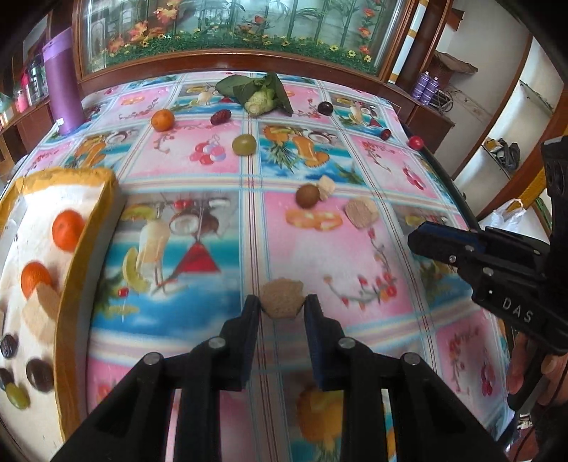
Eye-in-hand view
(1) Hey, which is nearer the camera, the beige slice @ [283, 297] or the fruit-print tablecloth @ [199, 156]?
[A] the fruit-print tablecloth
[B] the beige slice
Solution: [B]
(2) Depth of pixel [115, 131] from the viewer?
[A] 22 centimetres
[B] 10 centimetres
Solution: [A]
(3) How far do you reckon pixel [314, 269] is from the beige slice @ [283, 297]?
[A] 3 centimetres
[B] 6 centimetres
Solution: [B]
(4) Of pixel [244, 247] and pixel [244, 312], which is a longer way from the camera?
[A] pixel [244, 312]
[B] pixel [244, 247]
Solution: [B]
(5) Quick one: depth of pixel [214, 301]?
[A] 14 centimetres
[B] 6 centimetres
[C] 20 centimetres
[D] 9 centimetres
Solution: [A]
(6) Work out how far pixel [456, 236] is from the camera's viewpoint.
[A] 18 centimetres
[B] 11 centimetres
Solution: [B]
